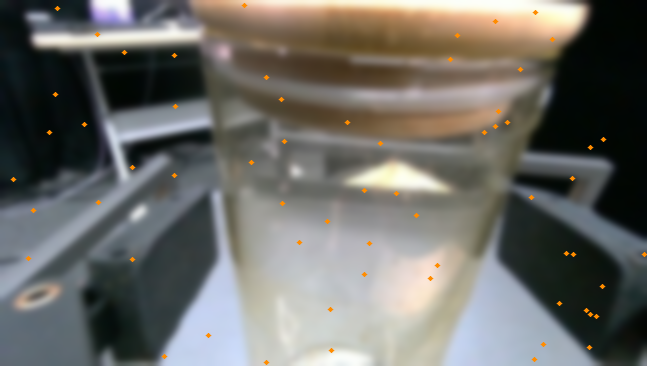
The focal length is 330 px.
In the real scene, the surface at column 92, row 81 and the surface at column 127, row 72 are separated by 0.22m, point to point.
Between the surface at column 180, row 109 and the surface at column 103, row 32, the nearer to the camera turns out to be the surface at column 103, row 32.
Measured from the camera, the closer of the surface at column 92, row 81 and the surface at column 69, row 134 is the surface at column 92, row 81.
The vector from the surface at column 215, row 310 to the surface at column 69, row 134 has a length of 1.87m.
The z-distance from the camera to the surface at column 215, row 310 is 0.19m.
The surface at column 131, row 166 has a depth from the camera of 1.78m.
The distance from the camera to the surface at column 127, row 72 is 1.55m.
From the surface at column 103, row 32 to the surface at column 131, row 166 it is 0.84m.
